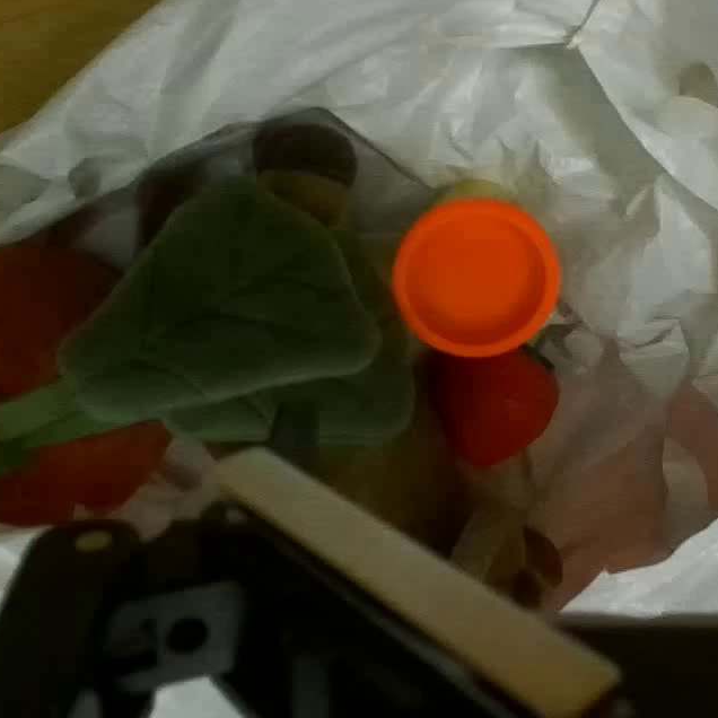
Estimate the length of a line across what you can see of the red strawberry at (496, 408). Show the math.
Real size ~ 4.4 cm
Endpoints: (437, 412), (556, 405)
Apparent size = sqrt((556 - 437)**2 + (412 - 405)**2) = 119 px
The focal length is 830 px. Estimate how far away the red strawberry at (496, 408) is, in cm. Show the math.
Distance from the camera = focal length * real size / apparent size = 830 * 4.4 / 119 = 30.7 cm
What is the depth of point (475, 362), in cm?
29.2
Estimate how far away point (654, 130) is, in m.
0.248
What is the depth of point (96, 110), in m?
0.226
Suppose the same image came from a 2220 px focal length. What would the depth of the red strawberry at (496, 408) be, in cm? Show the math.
Distance from the camera = focal length * real size / apparent size = 2220 * 4.4 / 119 = 82.1 cm
